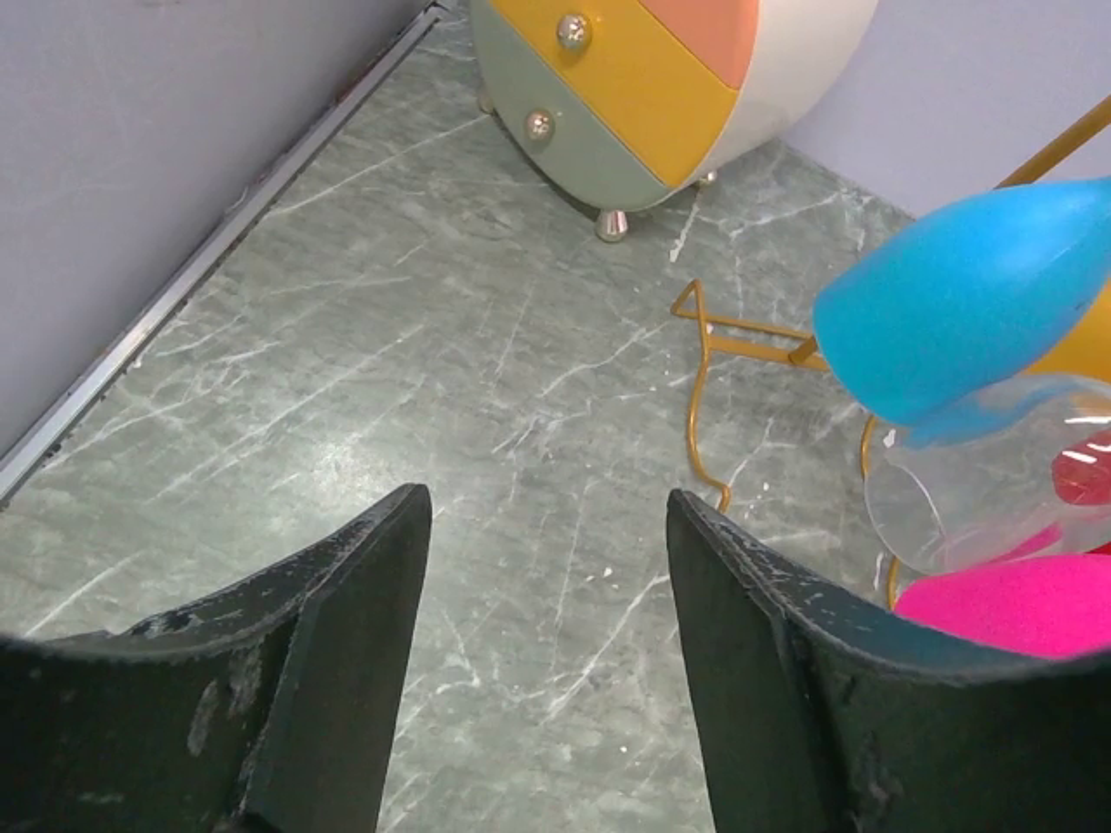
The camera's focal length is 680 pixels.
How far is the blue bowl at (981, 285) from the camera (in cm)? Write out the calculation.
True size ≈ 7.0 cm
Edge pixels: (939, 210), (1019, 370)
Apparent size = √((1019 - 939)² + (370 - 210)²) = 179 px
Distance from the camera = focal length × true size / apparent size = 680 × 7.0 / 179 = 26.6 cm
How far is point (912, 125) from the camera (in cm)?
62.2
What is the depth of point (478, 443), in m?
0.438
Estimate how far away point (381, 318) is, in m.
0.456
